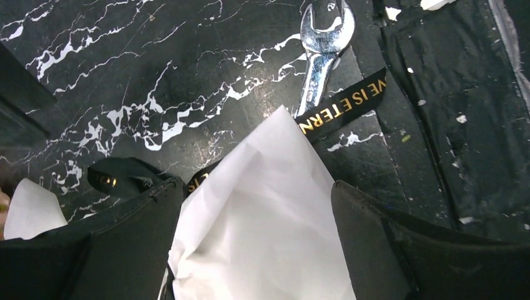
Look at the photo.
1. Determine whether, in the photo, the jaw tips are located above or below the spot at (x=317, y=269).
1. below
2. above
2
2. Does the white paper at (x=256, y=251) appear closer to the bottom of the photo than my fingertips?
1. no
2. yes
2
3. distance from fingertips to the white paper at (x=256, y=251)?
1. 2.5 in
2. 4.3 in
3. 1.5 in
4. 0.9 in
2
